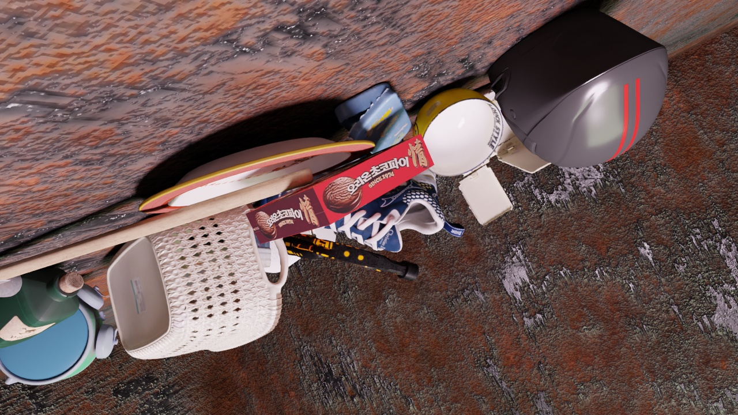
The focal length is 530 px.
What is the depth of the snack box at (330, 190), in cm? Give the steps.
Edge pixels: (255, 232), (430, 154)
Actual size across the view ≈ 20.0 cm
Apparent size = sqrt((430 - 255)^2 + (232 - 154)^2) = 192 px
Distance = focal length * actual size / apparent size = 530 * 20.0 / 192 = 55.2 cm
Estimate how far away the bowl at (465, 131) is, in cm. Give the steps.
Edge pixels: (414, 130), (505, 130)
Actual size across the view ≈ 12.0 cm
Apparent size = 505 - 414 = 91 px
Distance = focal length * actual size / apparent size = 530 * 12.0 / 91 = 69.9 cm
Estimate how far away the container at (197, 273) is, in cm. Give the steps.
Edge pixels: (112, 312), (288, 260)
Actual size across the view ≈ 23.2 cm
Apparent size = sqrt((288 - 112)^2 + (312 - 260)^2) = 184 px
Distance = focal length * actual size / apparent size = 530 * 23.2 / 184 = 66.8 cm
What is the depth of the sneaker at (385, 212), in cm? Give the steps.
Edge pixels: (323, 228), (429, 170)
Actual size across the view ≈ 15.7 cm
Apparent size = sqrt((429 - 323)^2 + (228 - 170)^2) = 121 px
Distance = focal length * actual size / apparent size = 530 * 15.7 / 121 = 68.8 cm
